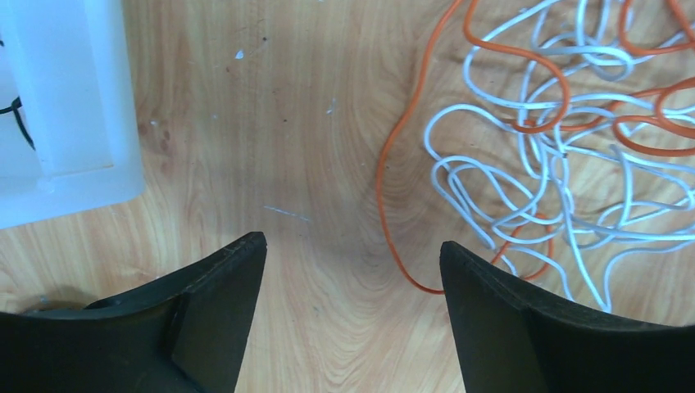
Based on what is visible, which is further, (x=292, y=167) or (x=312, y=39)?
(x=292, y=167)

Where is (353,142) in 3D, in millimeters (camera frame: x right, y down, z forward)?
(0, -24, 148)

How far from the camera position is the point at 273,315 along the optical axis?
0.666 ft

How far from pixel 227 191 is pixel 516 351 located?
13.5 centimetres

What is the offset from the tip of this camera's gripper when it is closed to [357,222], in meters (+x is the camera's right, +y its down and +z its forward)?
(0.003, -0.008, 0.017)

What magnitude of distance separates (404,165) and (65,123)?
0.394ft

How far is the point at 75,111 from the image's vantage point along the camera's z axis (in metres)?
0.111

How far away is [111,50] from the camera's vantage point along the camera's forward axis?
0.109 metres

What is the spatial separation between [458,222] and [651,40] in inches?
3.70

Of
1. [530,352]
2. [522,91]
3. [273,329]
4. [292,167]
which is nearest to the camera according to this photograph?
[530,352]

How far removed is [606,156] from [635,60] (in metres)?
0.036

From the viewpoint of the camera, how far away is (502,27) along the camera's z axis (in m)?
0.115

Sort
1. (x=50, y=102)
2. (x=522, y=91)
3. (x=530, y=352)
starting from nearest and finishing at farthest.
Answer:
1. (x=530, y=352)
2. (x=50, y=102)
3. (x=522, y=91)

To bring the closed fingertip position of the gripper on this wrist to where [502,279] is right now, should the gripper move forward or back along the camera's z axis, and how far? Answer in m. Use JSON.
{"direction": "back", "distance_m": 0.050}

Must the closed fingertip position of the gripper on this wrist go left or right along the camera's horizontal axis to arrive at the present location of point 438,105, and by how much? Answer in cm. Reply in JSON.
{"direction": "right", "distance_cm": 3.3}

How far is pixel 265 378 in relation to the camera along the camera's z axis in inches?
9.18

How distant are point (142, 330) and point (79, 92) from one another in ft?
0.283

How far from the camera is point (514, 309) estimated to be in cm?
8.0

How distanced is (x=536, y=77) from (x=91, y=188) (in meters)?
0.164

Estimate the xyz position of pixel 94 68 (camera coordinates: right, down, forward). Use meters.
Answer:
(-0.080, -0.041, 0.108)

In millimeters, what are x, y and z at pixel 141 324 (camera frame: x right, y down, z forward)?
(-39, 23, 64)

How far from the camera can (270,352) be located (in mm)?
219

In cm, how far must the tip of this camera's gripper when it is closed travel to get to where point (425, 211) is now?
3.7

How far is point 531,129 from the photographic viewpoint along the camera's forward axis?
0.434 ft

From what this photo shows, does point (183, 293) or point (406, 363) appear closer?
point (183, 293)

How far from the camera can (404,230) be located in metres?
0.166

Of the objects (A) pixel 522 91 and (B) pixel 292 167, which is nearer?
(A) pixel 522 91
